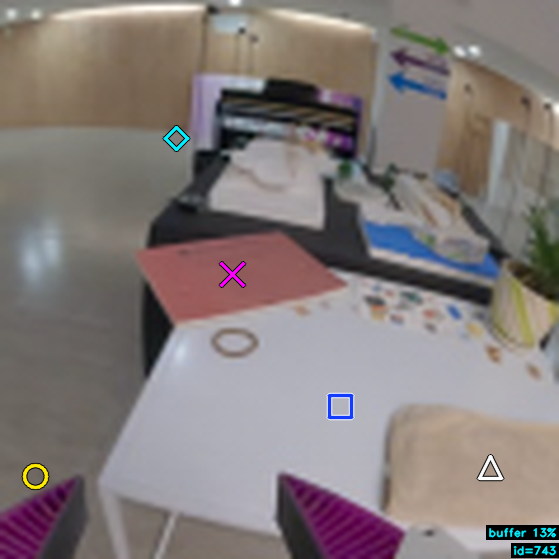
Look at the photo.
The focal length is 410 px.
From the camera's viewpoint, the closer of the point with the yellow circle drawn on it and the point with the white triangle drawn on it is the point with the white triangle drawn on it.
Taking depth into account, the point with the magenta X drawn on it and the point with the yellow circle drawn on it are 100.3 centimeters apart.
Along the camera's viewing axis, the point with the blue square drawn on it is 56.8 centimeters out.
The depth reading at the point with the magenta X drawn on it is 81.2 centimeters.
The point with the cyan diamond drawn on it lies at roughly 552.7 centimeters from the camera.
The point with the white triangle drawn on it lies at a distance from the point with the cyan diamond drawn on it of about 578.8 centimeters.
